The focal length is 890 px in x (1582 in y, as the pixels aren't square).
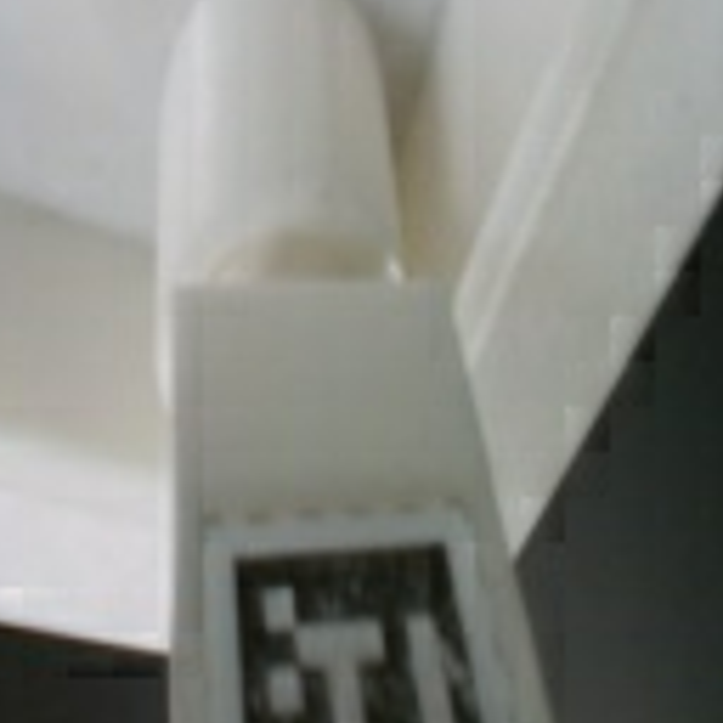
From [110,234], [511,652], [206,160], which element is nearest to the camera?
[511,652]

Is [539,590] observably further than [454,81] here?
Yes

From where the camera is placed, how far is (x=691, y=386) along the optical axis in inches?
6.90

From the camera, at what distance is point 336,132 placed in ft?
0.353

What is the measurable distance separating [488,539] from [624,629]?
0.466 feet

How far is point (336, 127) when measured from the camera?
10.8 cm

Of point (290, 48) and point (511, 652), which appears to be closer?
point (511, 652)

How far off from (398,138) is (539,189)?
0.099 feet

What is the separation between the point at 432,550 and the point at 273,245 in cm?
3.1

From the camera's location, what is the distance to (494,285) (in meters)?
0.113

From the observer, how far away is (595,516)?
19.1 cm

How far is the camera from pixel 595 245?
0.111m

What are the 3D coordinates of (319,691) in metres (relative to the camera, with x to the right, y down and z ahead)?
(-0.003, 0.015, 0.073)

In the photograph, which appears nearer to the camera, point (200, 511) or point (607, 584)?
point (200, 511)

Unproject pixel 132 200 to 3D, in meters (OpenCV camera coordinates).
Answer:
(-0.034, -0.013, 0.129)

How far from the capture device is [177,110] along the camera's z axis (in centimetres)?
11.4

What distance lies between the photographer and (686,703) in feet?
0.765

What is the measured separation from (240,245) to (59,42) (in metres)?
0.034

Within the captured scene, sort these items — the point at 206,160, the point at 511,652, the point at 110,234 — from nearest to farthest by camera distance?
the point at 511,652 → the point at 206,160 → the point at 110,234

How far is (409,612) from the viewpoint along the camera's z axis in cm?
7.8

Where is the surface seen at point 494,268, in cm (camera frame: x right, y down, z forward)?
(1.6, -0.6, 11.1)

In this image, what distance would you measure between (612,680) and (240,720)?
0.170 m

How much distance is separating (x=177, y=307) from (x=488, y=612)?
0.120 feet
